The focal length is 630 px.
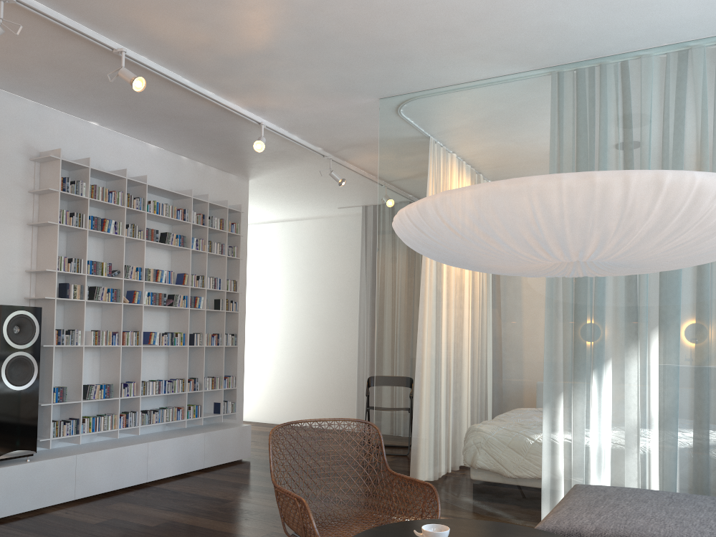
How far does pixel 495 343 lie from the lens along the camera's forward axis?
3.82 m

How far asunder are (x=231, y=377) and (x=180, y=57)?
10.2ft

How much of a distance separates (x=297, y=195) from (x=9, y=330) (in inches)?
152

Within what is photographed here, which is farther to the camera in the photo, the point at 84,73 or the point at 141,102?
the point at 141,102

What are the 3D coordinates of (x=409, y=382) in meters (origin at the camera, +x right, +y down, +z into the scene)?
(0.33, 0.74, 4.06)

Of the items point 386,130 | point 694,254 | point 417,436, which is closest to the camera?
point 694,254

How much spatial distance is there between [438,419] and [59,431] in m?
2.62

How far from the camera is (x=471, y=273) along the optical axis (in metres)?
3.94

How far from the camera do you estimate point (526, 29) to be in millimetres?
3417

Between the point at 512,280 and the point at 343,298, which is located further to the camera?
the point at 343,298

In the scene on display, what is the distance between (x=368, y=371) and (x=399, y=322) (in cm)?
346

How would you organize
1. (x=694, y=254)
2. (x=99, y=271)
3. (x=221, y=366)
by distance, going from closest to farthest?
(x=694, y=254) < (x=99, y=271) < (x=221, y=366)

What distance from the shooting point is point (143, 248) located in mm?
5088

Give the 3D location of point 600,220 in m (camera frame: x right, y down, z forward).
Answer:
(0.73, -0.14, 1.93)

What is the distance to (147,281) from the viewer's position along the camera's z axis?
5.08 m

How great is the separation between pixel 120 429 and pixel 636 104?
415cm

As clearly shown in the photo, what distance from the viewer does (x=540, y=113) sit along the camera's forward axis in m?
3.85

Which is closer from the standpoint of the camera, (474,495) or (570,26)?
(570,26)

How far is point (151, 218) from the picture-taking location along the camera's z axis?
535cm

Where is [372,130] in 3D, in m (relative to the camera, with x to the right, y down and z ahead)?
(0.11, -1.07, 5.04)

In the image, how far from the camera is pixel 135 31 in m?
3.52

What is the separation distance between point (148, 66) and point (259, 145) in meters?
1.00

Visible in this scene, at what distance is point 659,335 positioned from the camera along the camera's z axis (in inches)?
134
